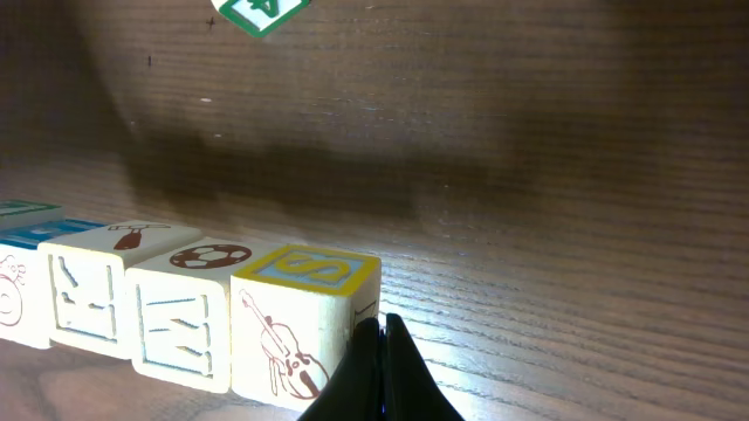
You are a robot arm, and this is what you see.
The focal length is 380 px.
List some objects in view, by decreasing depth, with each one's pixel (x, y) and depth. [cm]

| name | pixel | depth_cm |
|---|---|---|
| wooden alphabet block | [26, 302] | 11.4 |
| wooden alphabet block | [87, 269] | 10.3 |
| wooden alphabet block | [179, 296] | 9.3 |
| wooden alphabet block | [295, 309] | 8.3 |

